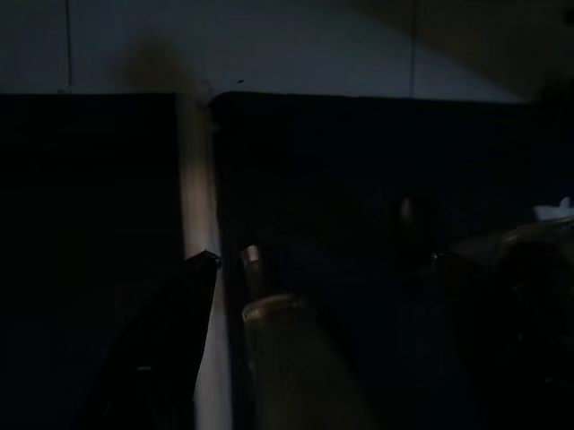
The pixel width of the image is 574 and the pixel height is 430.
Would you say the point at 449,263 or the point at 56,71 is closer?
the point at 449,263

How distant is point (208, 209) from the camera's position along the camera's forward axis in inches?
24.43

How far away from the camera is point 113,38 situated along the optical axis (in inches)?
23.16

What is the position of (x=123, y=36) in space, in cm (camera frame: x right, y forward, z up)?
(-27.9, 58.9, 29.0)

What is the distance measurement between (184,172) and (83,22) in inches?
11.46

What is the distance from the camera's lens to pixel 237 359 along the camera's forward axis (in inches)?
25.78

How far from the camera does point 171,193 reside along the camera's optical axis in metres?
0.614

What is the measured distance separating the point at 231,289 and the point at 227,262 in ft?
0.163

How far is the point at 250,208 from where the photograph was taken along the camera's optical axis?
0.622 m

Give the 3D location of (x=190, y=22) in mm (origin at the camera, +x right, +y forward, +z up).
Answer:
(-169, 593, 314)

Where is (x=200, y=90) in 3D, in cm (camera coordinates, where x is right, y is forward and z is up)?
(-15.4, 60.2, 20.5)

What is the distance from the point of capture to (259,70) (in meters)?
0.605

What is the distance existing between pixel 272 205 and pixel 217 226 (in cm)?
10.1

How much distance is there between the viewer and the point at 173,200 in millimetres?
616

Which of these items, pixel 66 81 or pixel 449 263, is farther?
pixel 66 81

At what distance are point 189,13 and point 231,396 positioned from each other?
675mm

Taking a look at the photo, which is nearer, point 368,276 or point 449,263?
point 449,263

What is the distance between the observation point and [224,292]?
2.101 ft

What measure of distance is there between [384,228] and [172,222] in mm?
368

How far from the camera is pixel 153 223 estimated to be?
0.618 metres

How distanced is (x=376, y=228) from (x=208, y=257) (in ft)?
1.823
